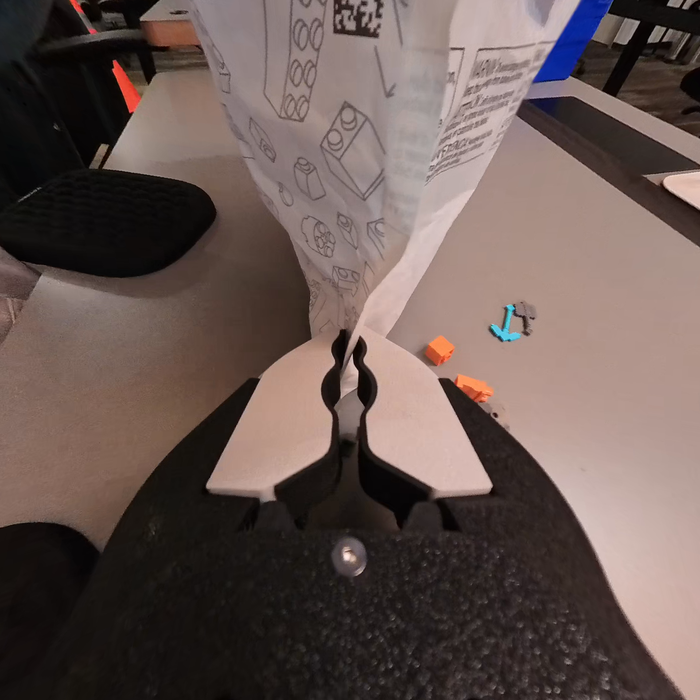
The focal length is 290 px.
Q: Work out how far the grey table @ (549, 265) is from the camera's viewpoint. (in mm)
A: 248
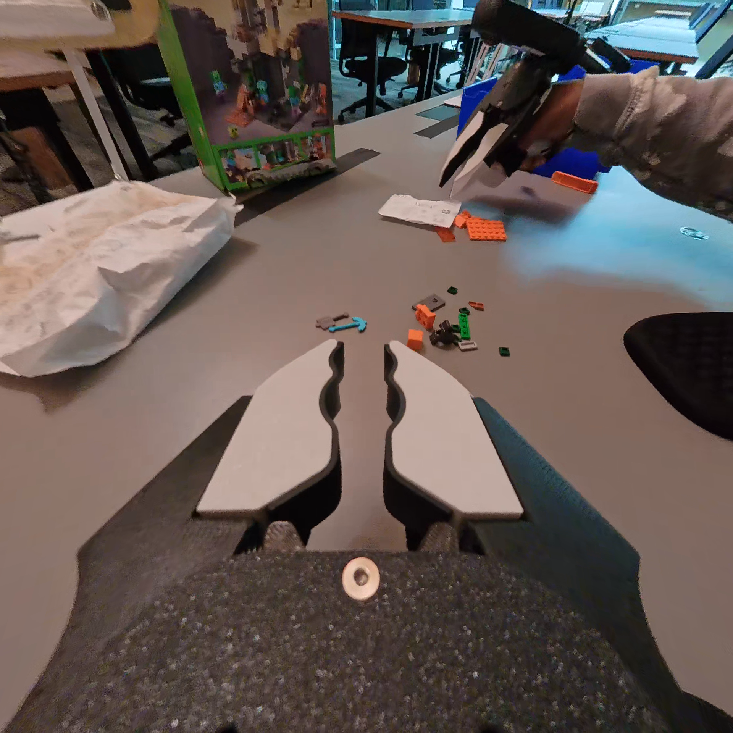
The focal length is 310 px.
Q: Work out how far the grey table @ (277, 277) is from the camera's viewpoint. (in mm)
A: 322
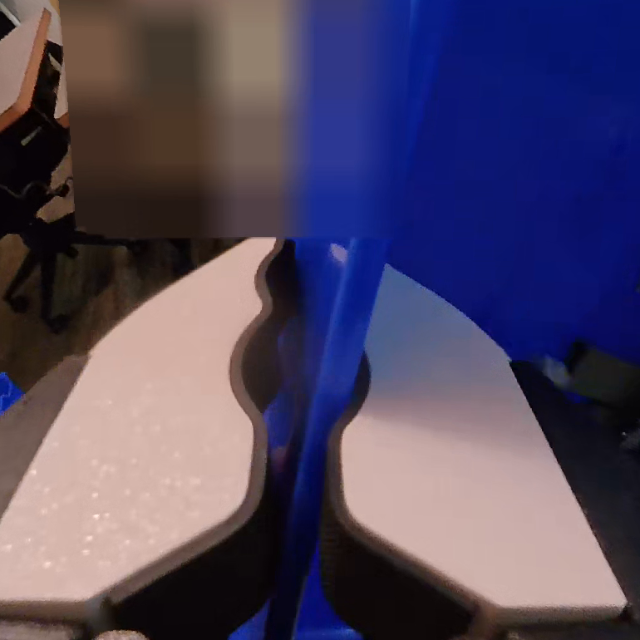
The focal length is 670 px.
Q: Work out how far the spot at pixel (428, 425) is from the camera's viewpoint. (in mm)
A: 85
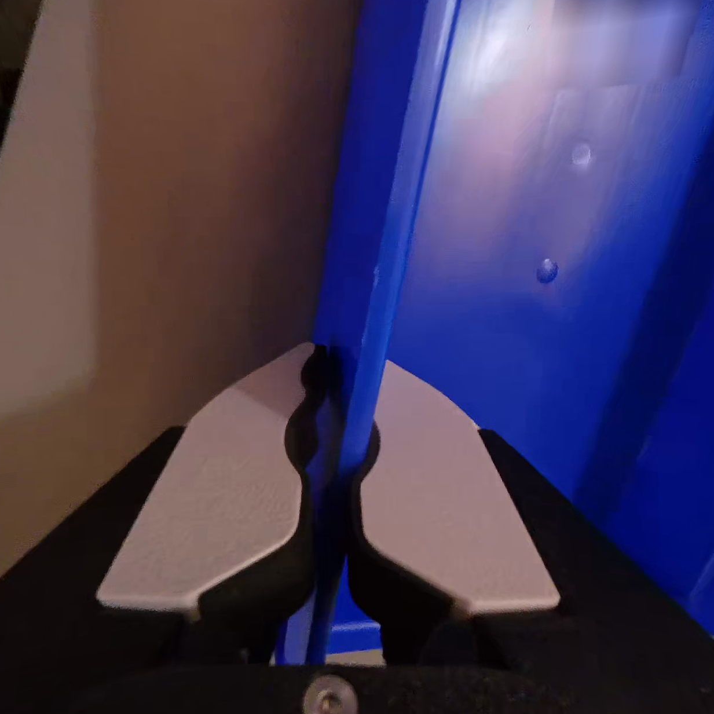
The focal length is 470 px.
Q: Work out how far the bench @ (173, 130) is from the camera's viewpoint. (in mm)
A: 151
